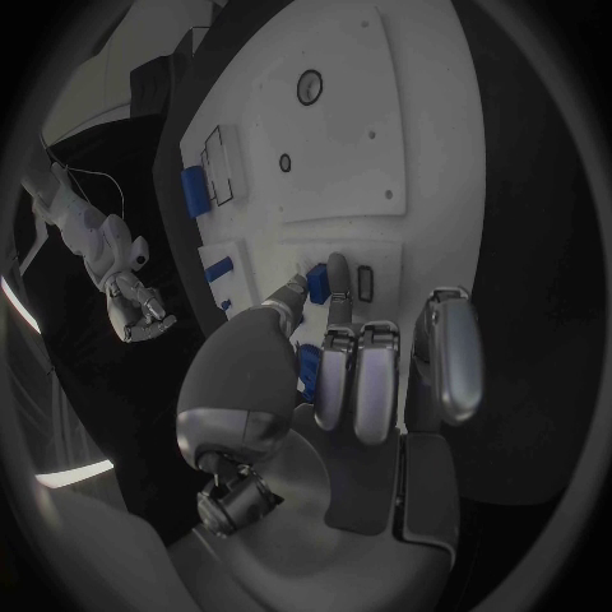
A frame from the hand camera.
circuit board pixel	Not found.
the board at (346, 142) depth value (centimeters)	9.0
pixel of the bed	Not visible.
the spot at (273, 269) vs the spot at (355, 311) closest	spot at (355, 311)
